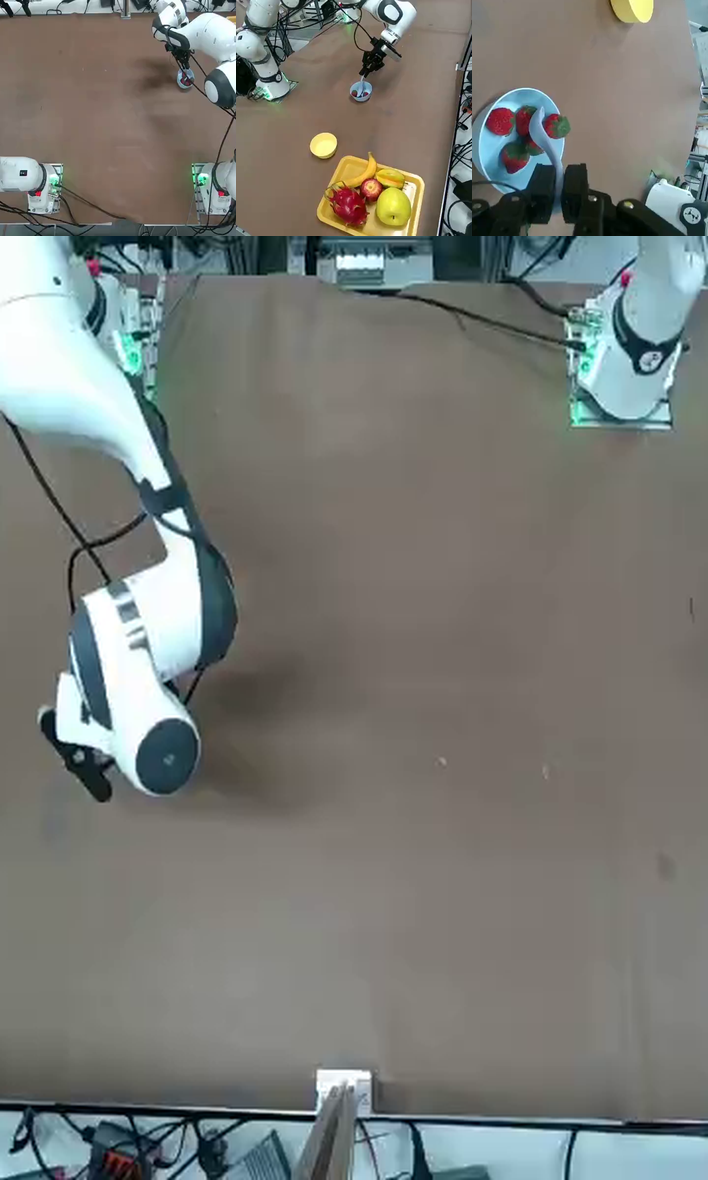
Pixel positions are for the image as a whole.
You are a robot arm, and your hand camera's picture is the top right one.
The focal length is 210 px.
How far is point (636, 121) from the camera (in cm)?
52.4
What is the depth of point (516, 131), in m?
0.266
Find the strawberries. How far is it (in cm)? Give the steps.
Position in the image: (557, 127)
Opposite edges: (557, 114), (557, 138)
Apparent size = 138 - 114 = 24 px
True size ≈ 3.0 cm
Depth = focal length · true size / apparent size = 210 · 3.0 / 24 = 26.2 cm
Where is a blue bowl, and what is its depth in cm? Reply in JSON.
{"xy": [486, 146], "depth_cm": 24.1}
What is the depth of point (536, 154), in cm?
27.4
